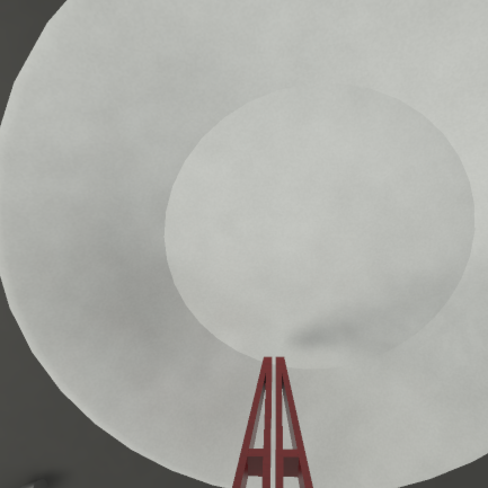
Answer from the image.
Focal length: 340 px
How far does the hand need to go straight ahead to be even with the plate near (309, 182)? 1.1 centimetres.
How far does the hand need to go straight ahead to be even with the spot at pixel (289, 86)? 1.2 centimetres.
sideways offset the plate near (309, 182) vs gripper Right: 1.0 centimetres.
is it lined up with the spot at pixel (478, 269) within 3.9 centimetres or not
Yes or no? No.
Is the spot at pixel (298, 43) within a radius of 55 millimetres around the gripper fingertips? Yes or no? No.
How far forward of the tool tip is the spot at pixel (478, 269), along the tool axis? 1.0 centimetres.
